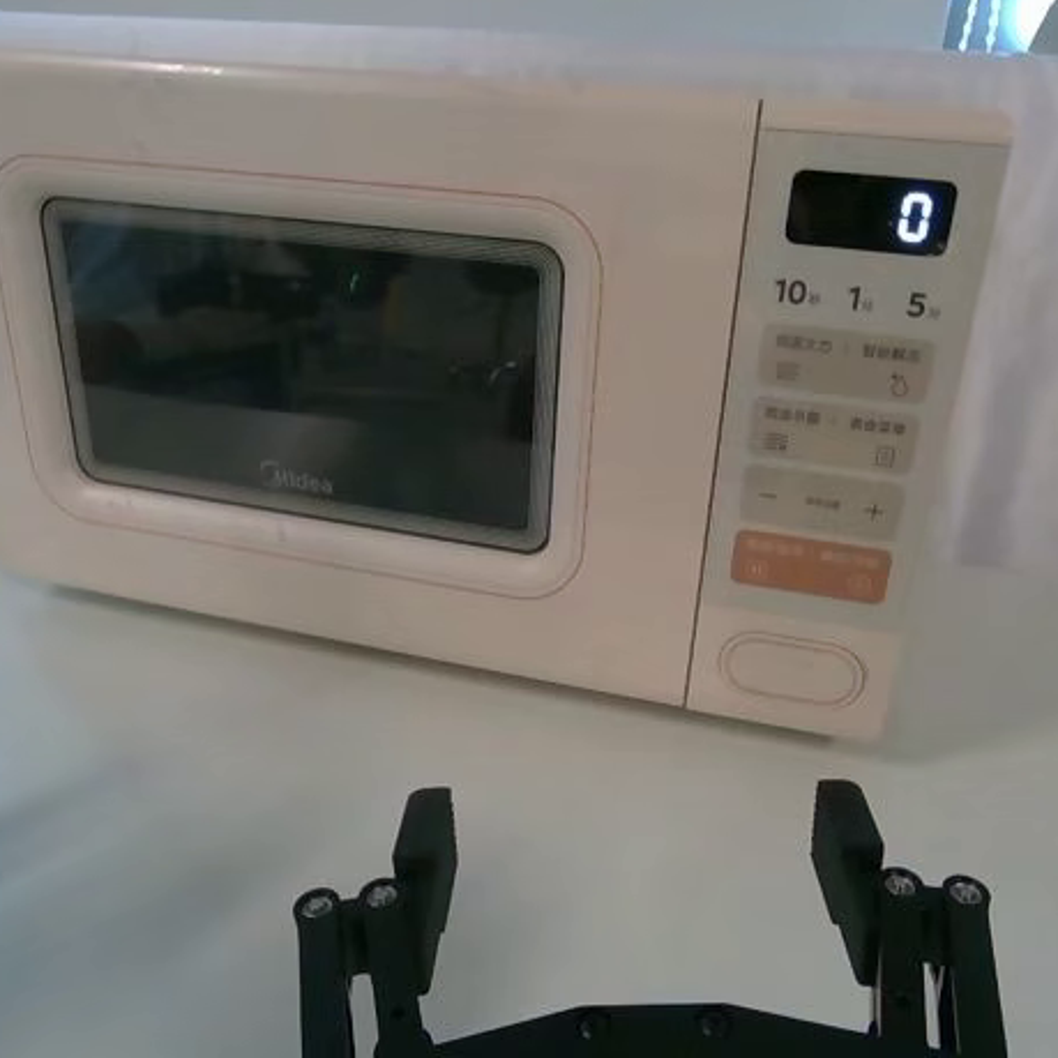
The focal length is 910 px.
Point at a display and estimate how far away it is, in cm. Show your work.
Location: (835, 210)
Edge pixels: (790, 206), (951, 219)
Size in the image = sqrt((951 - 790)^2 + (219 - 206)^2) = 162 px
Real size ≈ 5.2 cm
Distance = focal length * real size / size in the image = 910 * 5.2 / 162 = 29.2 cm
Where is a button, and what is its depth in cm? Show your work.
Location: (805, 671)
Edge pixels: (720, 658), (863, 680)
Size in the image = sqrt((863 - 720)^2 + (680 - 658)^2) = 145 px
Real size ≈ 5.7 cm
Distance = focal length * real size / size in the image = 910 * 5.7 / 145 = 35.8 cm
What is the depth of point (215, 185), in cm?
34.8
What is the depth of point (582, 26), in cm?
72.7
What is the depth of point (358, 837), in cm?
32.0
